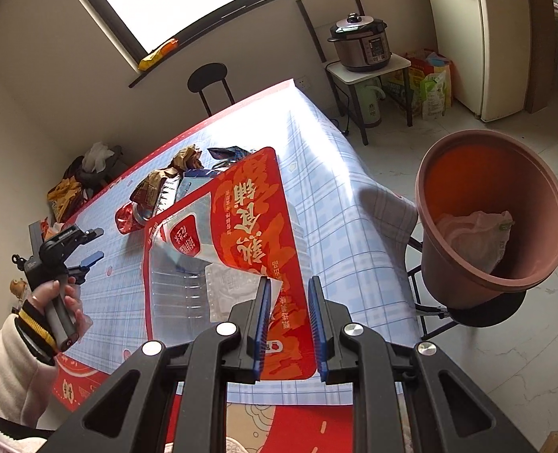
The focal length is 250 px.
Between the point at (141,59) and the red snack package at (248,226), how far is it? (in cm) A rough figure will do. Format: JSON
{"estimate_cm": 159}

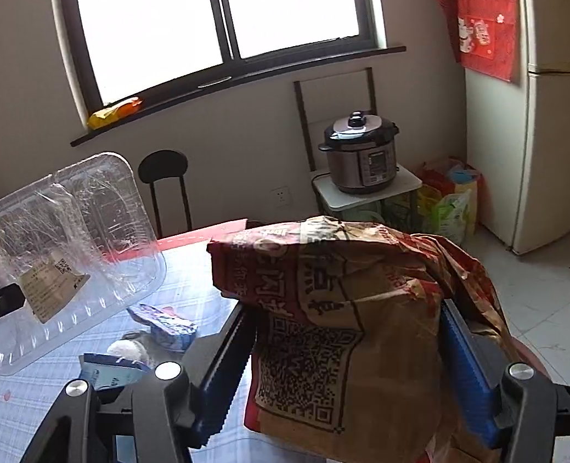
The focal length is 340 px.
Between the point at (264,36) and the fridge at (530,94), how far is it? (in cm) A rough figure will do. Format: JSON
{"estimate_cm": 118}

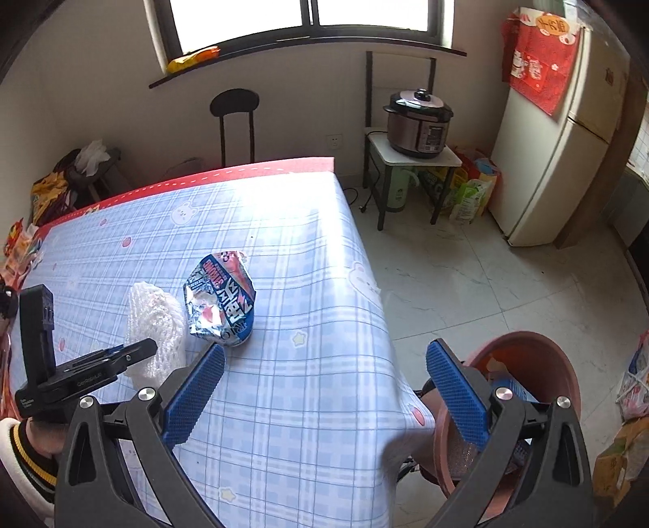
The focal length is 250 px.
Between the stool at (235,102) and the pressure cooker at (420,122), how far is it? (in cm) A rough figure will do. Format: JSON
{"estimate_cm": 76}

